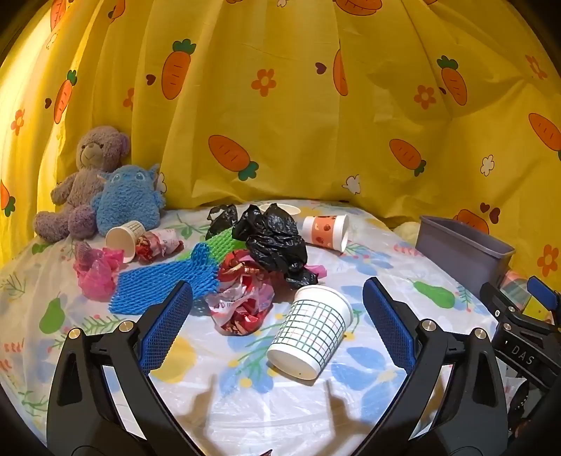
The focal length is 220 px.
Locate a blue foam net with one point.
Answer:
(164,280)

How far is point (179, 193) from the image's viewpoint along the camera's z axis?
0.491 meters

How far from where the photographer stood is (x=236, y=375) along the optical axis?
0.160 meters

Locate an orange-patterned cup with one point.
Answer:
(326, 231)

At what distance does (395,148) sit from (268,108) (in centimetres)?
41.2

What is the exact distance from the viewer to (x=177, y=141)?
432 mm

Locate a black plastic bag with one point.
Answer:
(277, 238)

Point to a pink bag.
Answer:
(96, 269)

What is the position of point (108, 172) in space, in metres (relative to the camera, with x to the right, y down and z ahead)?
(-0.498, -0.150, 0.469)

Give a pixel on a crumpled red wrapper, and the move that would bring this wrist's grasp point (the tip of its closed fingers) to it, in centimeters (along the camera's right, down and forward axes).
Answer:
(242, 302), offset (-3.7, 4.7, 7.8)

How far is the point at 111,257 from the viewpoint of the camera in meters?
0.274

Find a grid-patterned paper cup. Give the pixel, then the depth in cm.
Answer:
(311, 333), 15.9 cm

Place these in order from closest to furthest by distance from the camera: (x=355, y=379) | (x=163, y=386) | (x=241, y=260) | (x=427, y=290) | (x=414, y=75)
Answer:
(x=163, y=386) → (x=355, y=379) → (x=241, y=260) → (x=427, y=290) → (x=414, y=75)

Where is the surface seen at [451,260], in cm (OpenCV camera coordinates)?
(33.4, 7.2, 30.6)

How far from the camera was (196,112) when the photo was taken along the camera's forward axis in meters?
0.410

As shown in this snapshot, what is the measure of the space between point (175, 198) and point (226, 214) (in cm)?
26.9

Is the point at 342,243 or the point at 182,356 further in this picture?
the point at 342,243

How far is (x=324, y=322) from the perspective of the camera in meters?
0.168

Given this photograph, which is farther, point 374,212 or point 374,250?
point 374,212

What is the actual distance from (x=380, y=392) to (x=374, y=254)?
0.923 feet

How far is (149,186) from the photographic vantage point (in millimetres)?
463

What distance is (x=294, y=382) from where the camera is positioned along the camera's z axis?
158 mm

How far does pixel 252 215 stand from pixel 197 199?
0.316 metres
